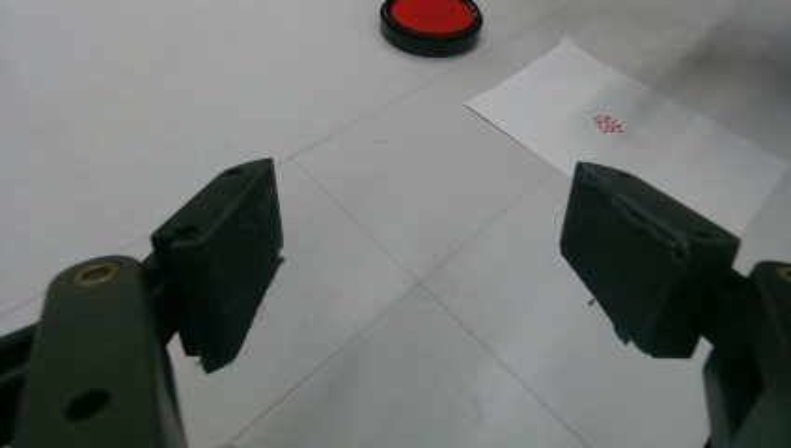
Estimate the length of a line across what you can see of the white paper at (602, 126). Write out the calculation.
Physical size ≈ 14.5 cm
Edges: (515, 76), (754, 212)
Apparent size = √((754 - 515)² + (212 - 76)²) = 275 px
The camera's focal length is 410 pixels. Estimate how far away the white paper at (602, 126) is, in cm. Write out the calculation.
Depth = focal length × physical size / apparent size = 410 × 14.5 / 275 = 21.6 cm
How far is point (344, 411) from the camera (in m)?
0.136
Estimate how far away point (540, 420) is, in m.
0.138
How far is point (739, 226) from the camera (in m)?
0.194
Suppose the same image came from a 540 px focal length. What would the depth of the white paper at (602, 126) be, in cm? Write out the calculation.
Depth = focal length × physical size / apparent size = 540 × 14.5 / 275 = 28.5 cm
